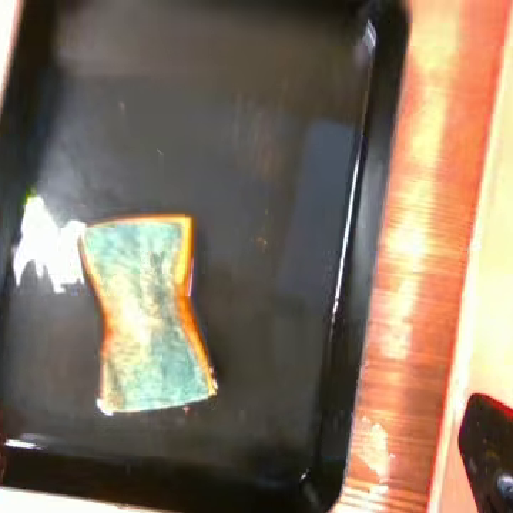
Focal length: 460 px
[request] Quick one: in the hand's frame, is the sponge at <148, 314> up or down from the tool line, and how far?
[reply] The TCP, moving up or down in the end effector's frame to center on the sponge at <148, 314>, needs to go 0.062 metres down.
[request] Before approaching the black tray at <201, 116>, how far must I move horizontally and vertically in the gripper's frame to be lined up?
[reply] It's 0.017 metres to the left and 0.030 metres up.
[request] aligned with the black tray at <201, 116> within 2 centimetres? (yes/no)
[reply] no
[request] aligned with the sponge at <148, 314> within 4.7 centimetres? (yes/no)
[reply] no
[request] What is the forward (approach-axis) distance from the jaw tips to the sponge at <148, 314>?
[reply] The sponge at <148, 314> is 0.135 metres ahead.
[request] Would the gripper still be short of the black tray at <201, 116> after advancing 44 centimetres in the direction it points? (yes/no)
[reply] no
